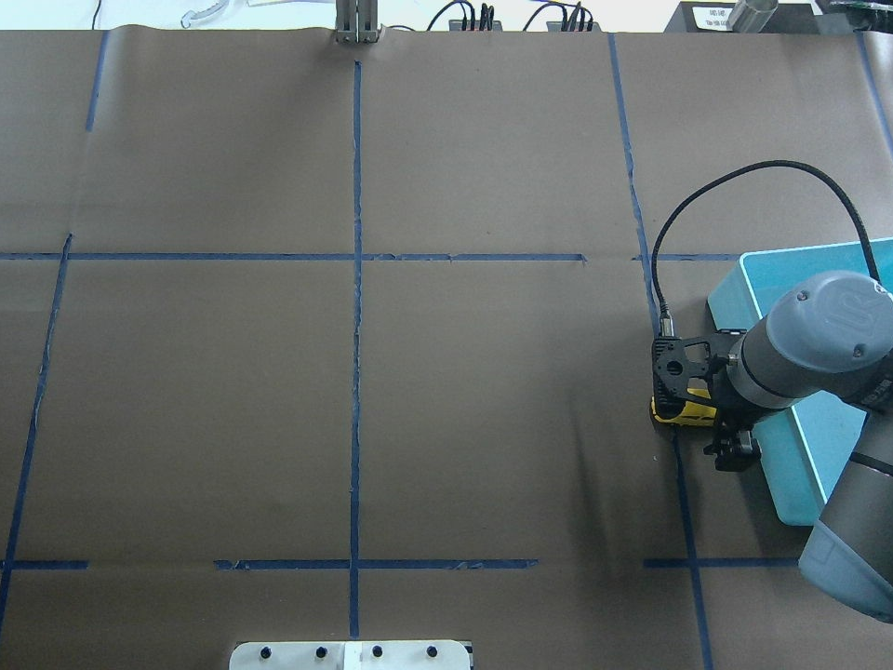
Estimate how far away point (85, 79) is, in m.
0.997
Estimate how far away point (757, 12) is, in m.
1.076
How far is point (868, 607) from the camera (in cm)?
48.1
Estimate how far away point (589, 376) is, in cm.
84.2
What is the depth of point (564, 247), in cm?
90.2
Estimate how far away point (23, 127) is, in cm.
97.3
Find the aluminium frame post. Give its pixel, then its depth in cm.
(355, 20), 99.0 cm
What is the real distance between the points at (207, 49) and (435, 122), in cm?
38.1
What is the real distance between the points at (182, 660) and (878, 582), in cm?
65.5
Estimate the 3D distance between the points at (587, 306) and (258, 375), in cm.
44.7
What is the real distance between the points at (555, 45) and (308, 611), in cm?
90.4
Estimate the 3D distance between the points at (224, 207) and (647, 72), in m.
0.685
